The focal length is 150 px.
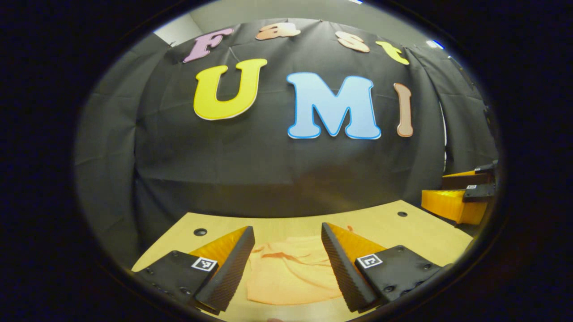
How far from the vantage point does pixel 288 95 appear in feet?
1.675

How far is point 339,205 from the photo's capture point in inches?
23.08

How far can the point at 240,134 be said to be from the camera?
0.517 meters

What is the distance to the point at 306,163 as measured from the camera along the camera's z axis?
53.4cm

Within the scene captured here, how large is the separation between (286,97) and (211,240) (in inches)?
26.56

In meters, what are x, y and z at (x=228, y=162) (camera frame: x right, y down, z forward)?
(-0.228, -0.011, 0.526)

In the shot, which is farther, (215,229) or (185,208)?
(185,208)

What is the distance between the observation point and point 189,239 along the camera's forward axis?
357 millimetres

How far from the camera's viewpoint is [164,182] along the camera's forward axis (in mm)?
522

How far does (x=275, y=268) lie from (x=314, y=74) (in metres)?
0.793

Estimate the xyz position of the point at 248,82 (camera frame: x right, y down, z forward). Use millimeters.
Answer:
(-166, -400, 502)

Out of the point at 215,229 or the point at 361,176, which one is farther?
the point at 361,176

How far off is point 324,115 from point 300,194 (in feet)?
1.198

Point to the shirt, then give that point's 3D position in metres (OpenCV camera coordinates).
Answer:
[291, 273], at (0.012, 0.322, 0.273)

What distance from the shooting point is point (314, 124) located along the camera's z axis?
1.685ft

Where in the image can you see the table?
(402, 228)

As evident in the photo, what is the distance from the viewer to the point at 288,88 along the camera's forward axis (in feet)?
1.660

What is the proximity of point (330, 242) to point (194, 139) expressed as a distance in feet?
2.048
